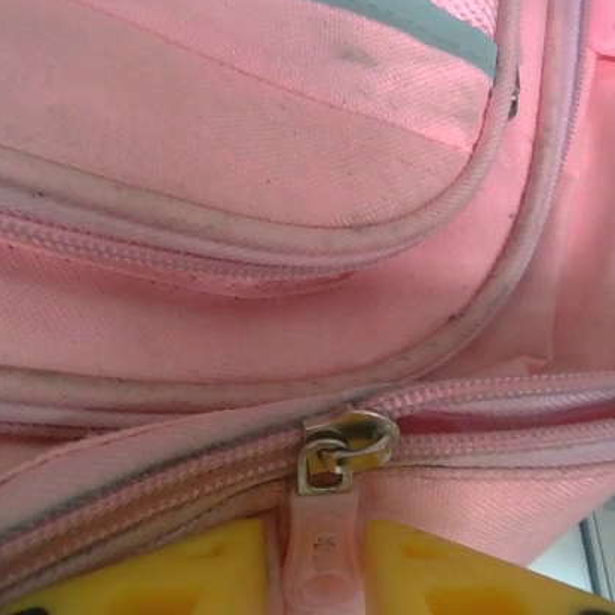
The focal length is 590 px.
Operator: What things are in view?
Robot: Pink bag, zippers, zipper pull, yellow gripper fingers
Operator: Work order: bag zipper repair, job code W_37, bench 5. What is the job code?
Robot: The job code is W_37.
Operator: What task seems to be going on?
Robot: Gripping a zipper pull
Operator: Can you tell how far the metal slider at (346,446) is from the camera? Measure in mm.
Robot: Approximately 83 mm
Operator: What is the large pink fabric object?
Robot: It is a bag with zippered compartments, likely a backpack.
